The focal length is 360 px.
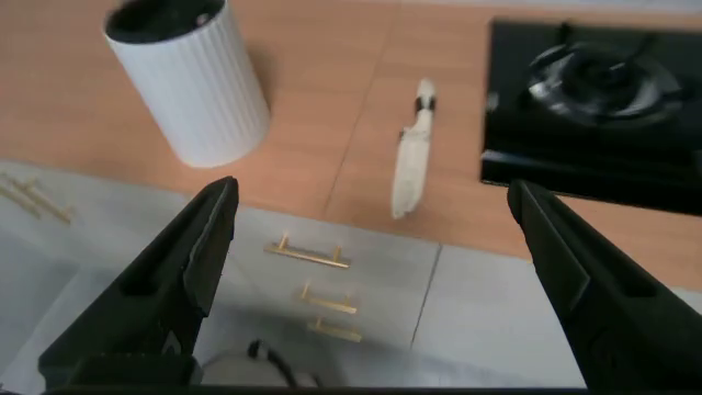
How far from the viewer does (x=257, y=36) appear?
721 mm

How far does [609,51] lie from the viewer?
0.569 meters

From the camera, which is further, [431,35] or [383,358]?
[383,358]

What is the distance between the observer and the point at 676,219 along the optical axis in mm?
426

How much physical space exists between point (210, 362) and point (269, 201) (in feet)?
2.996

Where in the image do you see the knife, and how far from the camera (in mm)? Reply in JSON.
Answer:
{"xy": [414, 165], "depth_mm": 485}

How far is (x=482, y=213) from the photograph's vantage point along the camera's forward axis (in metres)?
0.450

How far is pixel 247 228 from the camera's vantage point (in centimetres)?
59.5

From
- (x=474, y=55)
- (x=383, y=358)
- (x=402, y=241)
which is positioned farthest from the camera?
(x=383, y=358)

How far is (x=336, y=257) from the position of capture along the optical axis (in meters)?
0.580

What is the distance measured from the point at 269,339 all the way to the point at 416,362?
0.474 meters

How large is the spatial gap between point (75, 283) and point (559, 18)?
5.548 feet

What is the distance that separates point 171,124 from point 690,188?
2.156 feet

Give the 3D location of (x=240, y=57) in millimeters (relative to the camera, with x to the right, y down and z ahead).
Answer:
(-137, -178, 449)

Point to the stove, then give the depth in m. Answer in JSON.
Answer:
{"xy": [592, 110], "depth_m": 0.525}

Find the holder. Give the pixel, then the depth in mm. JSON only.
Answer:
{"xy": [192, 93], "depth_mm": 417}

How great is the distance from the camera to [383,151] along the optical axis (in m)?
0.519

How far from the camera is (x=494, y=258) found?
44.6 cm

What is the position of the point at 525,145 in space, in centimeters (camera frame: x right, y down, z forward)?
(24.9, -7.5, 50.2)

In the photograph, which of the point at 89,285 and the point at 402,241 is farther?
the point at 89,285
